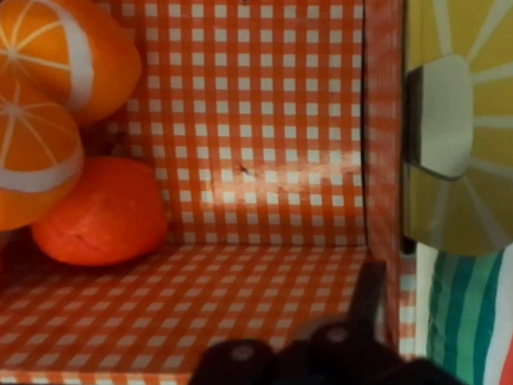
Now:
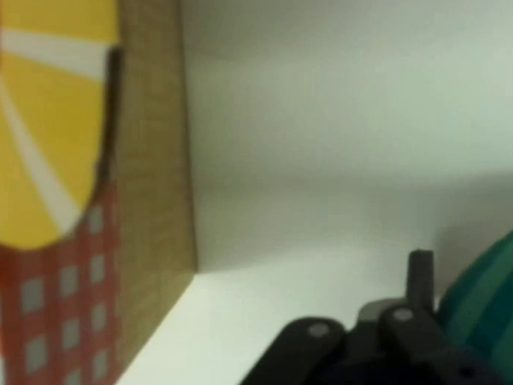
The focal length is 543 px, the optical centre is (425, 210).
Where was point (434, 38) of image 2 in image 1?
hidden
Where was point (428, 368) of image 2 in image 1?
on the gripper
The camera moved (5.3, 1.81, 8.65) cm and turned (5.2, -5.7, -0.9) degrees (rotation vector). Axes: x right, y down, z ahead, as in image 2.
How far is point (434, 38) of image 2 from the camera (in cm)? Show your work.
Same point in image 1: hidden, so can't triangulate
Depth by eye ≈ 16.8 cm
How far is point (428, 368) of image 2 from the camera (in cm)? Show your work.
Same point in image 1: it moves with the camera, so can't triangulate
Depth by eye ≈ 9.6 cm
